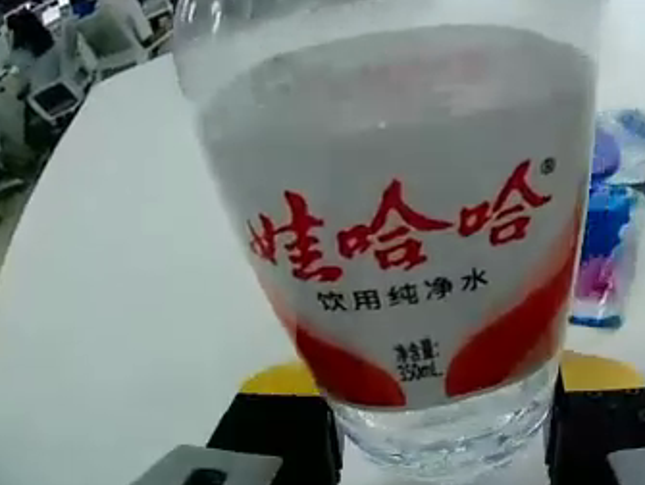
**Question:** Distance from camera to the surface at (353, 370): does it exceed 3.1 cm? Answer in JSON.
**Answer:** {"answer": true}

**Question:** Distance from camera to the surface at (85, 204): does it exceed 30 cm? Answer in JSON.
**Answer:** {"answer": true}

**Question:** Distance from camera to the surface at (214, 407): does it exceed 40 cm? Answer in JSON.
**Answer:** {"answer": false}

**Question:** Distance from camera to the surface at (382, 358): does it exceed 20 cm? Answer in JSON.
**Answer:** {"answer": false}

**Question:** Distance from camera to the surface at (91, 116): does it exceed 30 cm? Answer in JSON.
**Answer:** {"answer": true}

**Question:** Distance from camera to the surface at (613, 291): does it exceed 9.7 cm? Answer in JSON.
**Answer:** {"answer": true}

